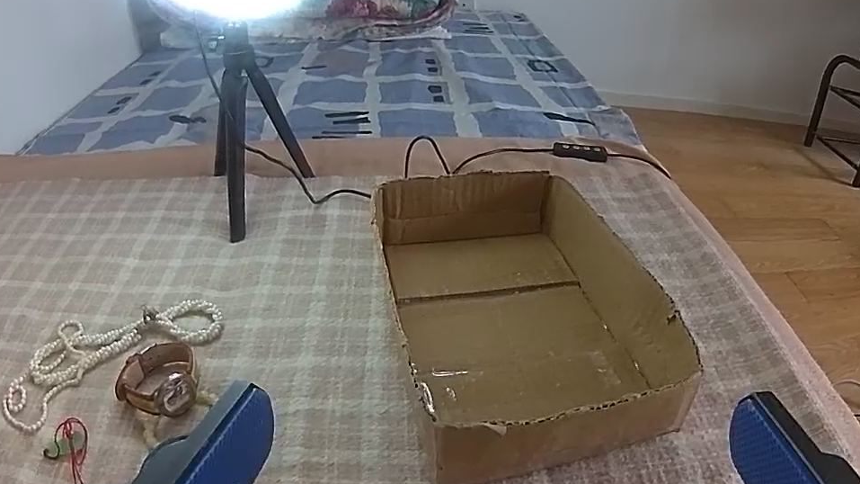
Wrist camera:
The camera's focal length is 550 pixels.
Q: A vertical line starts at the photo's centre and slides sideways. To reach a side edge without ever crossing the brown-strapped watch, which way should it slide, left or right?
A: Right.
Q: With a single light equally far from each, which of the brown-strapped watch or the cardboard box at 544,345 would shade a bigger patch of the surface behind it?
A: The cardboard box.
Q: Dragging the brown-strapped watch to the right in the image: toward the centre or away from the centre?
A: Toward the centre.
Q: If the arm's fingers were set just wide enough for the cardboard box at 544,345, would they be too narrow for the brown-strapped watch?
A: No.
